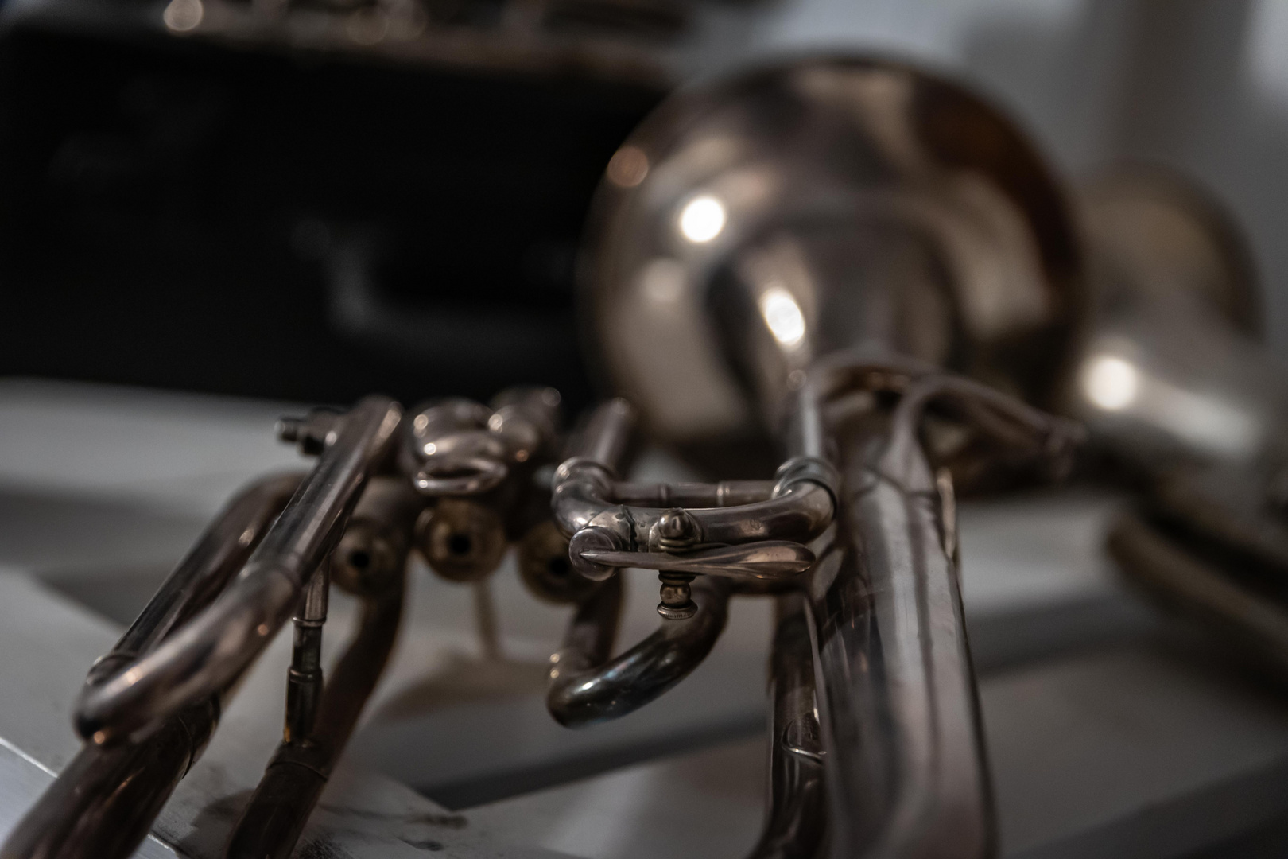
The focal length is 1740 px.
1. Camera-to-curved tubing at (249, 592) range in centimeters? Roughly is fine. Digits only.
26
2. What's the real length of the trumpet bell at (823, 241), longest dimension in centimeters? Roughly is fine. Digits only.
13
